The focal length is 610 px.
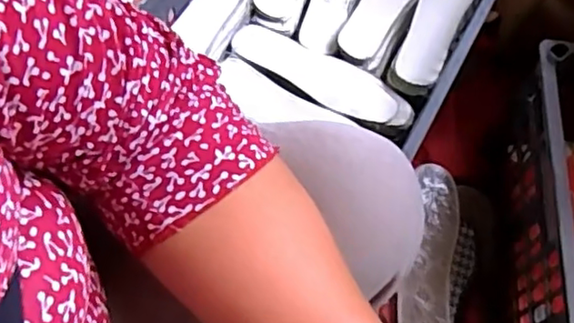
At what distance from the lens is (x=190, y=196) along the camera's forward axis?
33.0 cm

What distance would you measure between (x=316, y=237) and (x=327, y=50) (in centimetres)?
46.6

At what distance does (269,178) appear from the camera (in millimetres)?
346

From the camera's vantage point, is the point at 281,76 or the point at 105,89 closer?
the point at 105,89

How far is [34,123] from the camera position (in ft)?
0.866

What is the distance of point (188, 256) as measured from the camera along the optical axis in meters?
0.333

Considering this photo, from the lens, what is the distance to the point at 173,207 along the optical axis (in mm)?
330

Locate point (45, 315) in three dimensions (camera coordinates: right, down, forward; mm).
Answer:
(-110, 69, 287)

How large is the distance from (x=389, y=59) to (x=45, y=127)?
22.70 inches

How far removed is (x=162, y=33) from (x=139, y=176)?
0.082 meters

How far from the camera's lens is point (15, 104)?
0.251 m

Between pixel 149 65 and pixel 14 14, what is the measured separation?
0.302ft

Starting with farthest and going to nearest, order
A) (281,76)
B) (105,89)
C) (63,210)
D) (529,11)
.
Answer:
(529,11) → (281,76) → (63,210) → (105,89)

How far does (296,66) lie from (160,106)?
443 mm

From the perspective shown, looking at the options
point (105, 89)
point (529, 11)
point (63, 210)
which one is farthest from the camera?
point (529, 11)

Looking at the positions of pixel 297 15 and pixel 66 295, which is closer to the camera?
pixel 66 295

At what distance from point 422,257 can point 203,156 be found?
1.800 ft

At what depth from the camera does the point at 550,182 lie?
65.8 cm

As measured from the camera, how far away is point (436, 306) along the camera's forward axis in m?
0.784

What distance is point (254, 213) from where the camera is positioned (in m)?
0.331

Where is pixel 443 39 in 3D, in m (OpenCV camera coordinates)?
(0.197, -0.153, 0.749)

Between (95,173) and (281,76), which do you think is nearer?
(95,173)

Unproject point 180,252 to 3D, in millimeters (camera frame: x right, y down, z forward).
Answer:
(-57, 48, 335)
